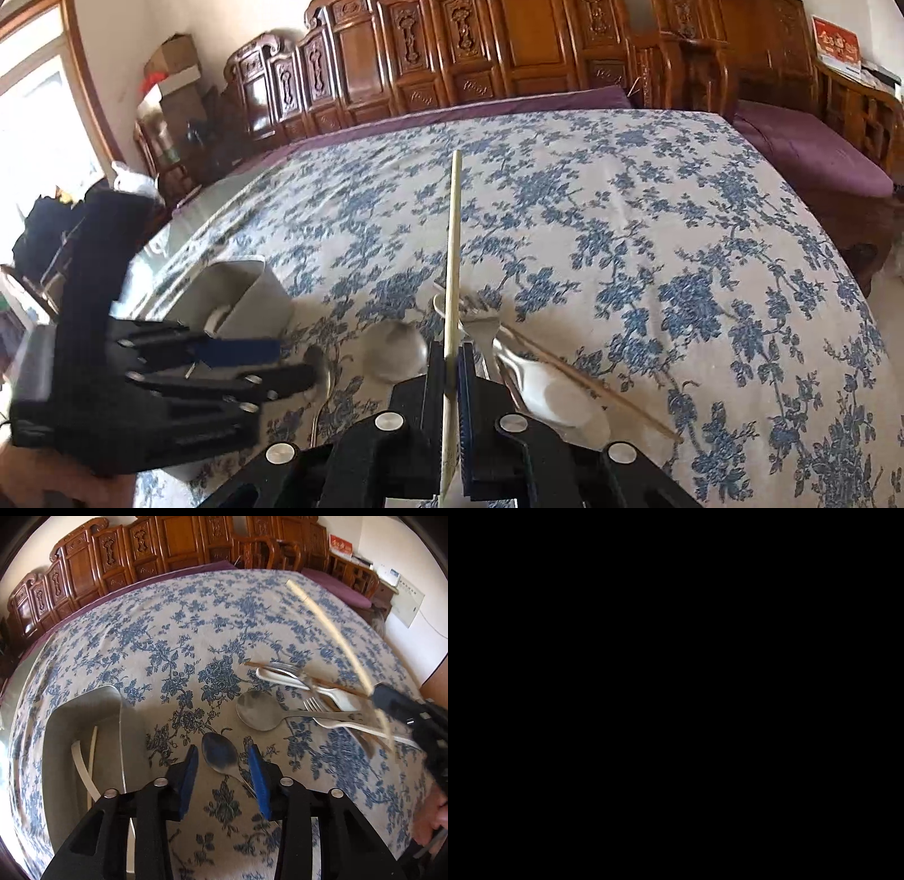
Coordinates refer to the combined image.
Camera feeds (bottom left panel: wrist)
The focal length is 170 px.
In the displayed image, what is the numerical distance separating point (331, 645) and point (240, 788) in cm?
26.1

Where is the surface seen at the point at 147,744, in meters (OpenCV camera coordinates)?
(-0.079, 0.040, 0.165)

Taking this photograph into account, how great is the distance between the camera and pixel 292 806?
0.06m

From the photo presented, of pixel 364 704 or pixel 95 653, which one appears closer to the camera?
pixel 364 704

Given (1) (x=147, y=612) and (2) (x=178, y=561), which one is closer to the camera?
(1) (x=147, y=612)

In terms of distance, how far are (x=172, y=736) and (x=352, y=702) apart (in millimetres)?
208

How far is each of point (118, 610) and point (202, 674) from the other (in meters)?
0.35

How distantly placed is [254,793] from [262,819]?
2.7 cm

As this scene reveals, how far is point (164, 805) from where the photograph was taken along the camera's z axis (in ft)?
0.22

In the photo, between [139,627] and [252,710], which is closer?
[252,710]

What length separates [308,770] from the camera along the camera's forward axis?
0.15m

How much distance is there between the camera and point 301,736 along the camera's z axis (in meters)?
0.16

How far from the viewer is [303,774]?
145 millimetres

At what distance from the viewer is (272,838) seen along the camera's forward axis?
0.381 ft

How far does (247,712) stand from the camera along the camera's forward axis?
17.9cm

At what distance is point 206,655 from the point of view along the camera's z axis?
224 mm

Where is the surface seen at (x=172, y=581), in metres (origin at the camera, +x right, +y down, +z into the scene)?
(-0.154, -0.378, 0.402)
